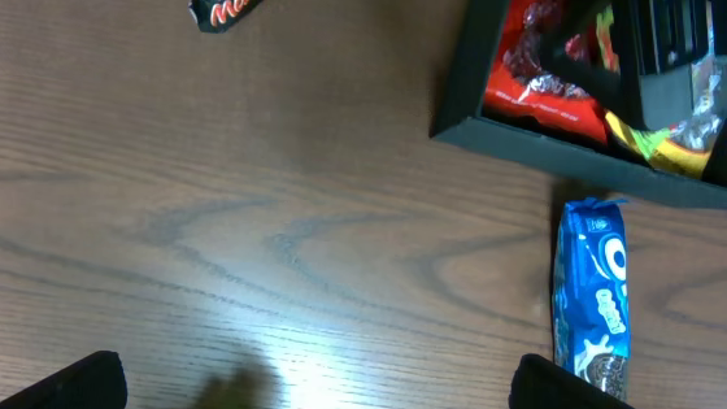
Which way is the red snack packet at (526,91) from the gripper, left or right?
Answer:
right
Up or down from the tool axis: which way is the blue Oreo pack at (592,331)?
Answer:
down
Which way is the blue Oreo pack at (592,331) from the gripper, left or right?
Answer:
right
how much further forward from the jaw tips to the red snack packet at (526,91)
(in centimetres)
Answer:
22.5 centimetres
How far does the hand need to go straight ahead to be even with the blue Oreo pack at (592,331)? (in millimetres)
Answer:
164 millimetres
